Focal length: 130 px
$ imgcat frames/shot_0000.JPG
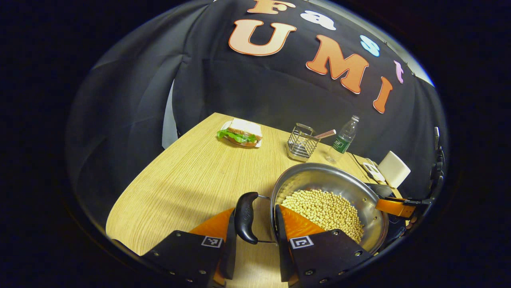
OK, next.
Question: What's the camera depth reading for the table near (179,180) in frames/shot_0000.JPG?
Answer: It's about 20.7 cm away.

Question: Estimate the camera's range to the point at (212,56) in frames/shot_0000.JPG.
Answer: The camera is 50.7 cm from the point at (212,56) in frames/shot_0000.JPG.

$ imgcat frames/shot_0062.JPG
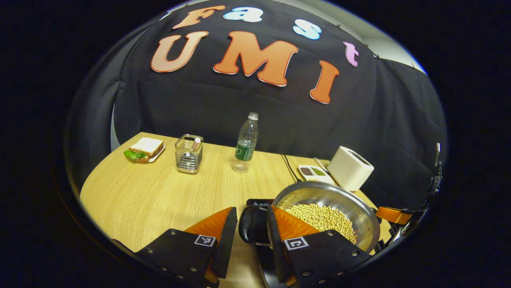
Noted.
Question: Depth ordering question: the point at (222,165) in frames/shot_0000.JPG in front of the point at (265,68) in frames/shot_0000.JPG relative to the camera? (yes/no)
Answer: Yes.

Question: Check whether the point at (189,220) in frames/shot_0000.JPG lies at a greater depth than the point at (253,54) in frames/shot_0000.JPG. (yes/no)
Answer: No.

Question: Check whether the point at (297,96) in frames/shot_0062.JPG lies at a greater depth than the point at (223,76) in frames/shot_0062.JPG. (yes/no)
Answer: Yes.

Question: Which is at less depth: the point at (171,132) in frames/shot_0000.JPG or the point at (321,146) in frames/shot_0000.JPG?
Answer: Closer: the point at (321,146) in frames/shot_0000.JPG

